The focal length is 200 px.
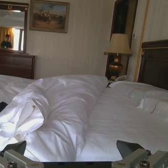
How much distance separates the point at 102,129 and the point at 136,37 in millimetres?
2371

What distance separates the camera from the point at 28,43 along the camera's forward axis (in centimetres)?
414.7

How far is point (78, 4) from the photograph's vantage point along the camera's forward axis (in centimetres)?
421.8

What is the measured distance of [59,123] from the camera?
84.2 centimetres

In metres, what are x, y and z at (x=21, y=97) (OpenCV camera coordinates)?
(-0.264, 0.058, 0.817)

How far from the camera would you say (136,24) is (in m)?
3.174

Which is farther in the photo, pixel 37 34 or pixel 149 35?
pixel 37 34

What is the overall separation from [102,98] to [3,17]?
122.63 inches

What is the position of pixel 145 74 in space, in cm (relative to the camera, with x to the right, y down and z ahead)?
(77.6, -11.4, 267.5)

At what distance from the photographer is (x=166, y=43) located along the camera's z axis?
2.261 meters

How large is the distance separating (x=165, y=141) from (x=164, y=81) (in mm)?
1360

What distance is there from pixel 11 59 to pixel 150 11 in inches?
97.03

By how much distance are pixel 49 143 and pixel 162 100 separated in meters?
1.076

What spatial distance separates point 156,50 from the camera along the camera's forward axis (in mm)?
2447

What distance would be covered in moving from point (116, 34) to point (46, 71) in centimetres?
181.2

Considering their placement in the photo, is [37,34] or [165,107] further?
[37,34]

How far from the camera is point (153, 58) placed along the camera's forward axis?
2.518 metres

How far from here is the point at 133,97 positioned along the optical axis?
2.003 metres

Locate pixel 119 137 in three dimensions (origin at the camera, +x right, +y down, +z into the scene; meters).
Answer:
(0.170, 0.261, 0.970)

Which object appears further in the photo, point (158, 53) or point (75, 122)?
point (158, 53)

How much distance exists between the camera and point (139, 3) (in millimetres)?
3158

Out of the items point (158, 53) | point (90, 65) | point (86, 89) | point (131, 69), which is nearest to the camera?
point (86, 89)

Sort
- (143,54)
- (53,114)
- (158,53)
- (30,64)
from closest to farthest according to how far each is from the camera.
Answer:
(53,114)
(158,53)
(143,54)
(30,64)
